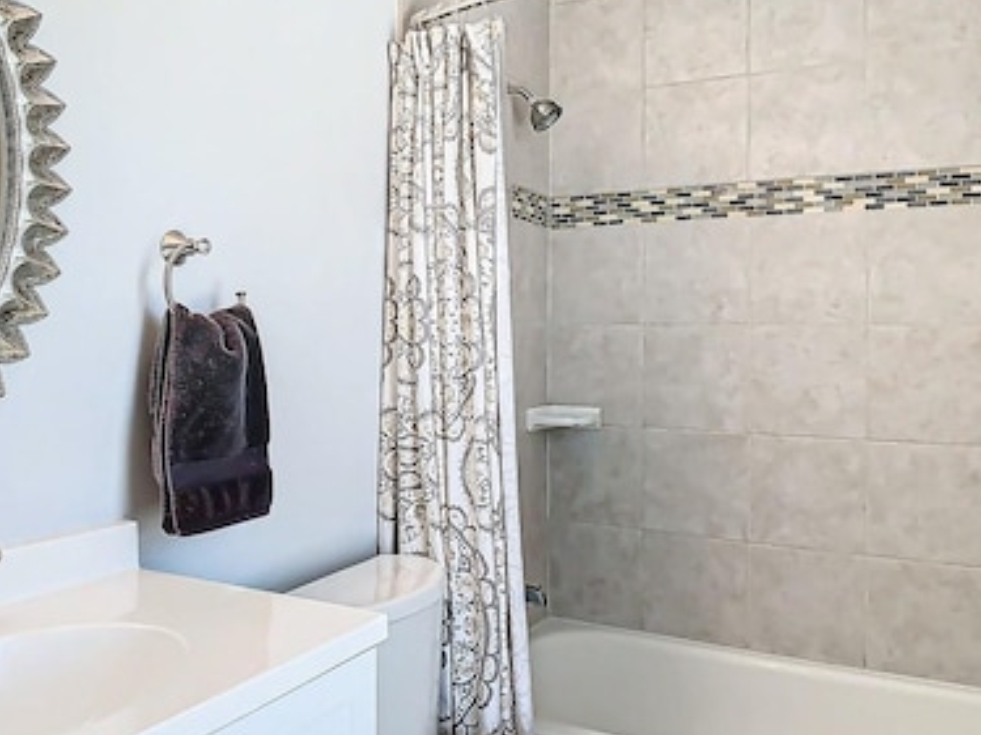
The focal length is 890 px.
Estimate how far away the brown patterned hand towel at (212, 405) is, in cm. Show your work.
Edge pixels: (178, 303), (189, 537)
Physical size ≈ 36.9 cm
Apparent size = sqrt((189 - 178)^2 + (537 - 303)^2) = 234 px
Depth = focal length * physical size / apparent size = 890 * 36.9 / 234 = 140.3 cm
